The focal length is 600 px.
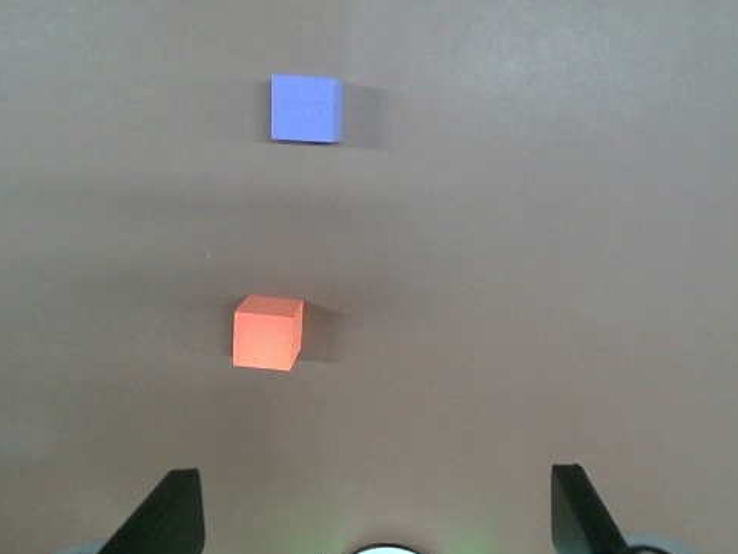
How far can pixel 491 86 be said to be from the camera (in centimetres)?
59.5

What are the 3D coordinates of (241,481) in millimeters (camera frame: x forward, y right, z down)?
(755, -156, 253)

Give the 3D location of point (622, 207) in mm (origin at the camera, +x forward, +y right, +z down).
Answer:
(613, 271, -74)

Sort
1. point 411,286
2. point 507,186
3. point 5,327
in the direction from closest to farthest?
point 507,186 → point 411,286 → point 5,327

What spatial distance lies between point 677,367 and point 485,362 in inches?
8.66

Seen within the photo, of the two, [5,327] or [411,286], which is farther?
[5,327]

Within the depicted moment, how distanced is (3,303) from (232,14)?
0.43 meters

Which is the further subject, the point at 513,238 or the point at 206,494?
the point at 206,494

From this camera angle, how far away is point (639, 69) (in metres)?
0.57

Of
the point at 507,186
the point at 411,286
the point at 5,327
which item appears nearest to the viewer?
the point at 507,186

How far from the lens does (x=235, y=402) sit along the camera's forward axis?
726 millimetres

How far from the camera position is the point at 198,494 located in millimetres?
160

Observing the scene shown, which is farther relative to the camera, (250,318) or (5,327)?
(5,327)

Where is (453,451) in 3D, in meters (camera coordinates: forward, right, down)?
(0.714, 0.102, 0.210)

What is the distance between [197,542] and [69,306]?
0.64 meters

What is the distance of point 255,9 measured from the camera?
600 millimetres

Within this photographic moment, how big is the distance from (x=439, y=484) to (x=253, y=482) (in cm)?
23.0

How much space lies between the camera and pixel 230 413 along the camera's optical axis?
731 mm

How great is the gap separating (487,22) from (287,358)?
40.0 centimetres

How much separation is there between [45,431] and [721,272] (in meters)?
0.82

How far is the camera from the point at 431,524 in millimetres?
745

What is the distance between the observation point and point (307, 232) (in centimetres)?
65.9

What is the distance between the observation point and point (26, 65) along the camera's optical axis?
64.1 cm
